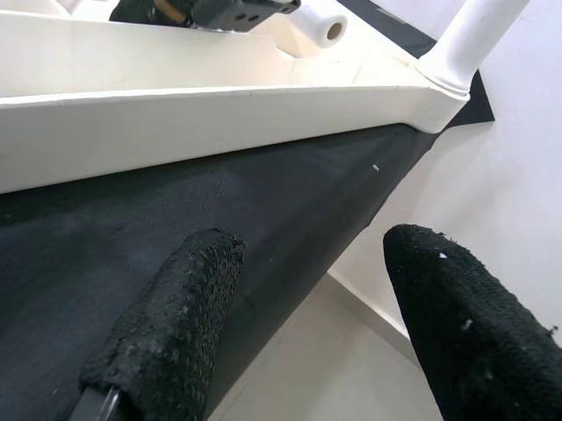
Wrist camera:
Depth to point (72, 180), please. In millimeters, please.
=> 137 mm
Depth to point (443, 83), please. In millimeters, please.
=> 298 mm
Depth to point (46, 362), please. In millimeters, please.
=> 97 mm
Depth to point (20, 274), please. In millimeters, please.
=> 109 mm
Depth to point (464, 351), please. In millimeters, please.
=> 63 mm
